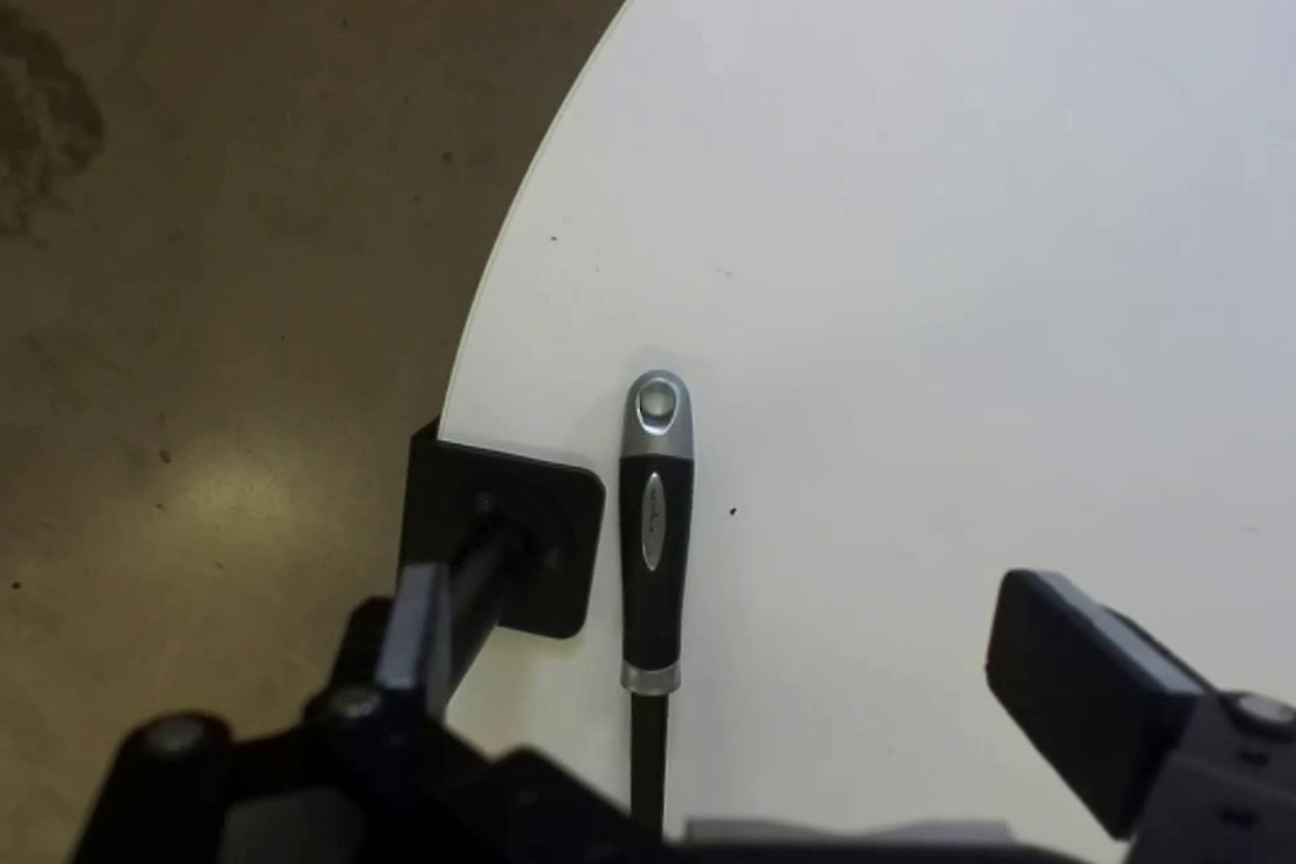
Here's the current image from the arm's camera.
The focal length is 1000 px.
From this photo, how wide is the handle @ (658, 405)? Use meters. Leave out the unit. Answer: 0.026
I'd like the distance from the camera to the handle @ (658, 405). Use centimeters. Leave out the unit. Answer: 39.3
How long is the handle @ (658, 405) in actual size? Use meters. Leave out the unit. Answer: 0.130
